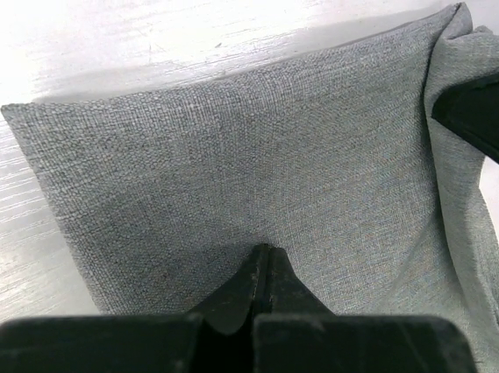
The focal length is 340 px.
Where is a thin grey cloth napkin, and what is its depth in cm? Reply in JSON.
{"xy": [314, 155], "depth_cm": 14.0}
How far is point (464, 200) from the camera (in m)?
0.17
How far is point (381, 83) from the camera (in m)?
0.14
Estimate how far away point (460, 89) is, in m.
0.13
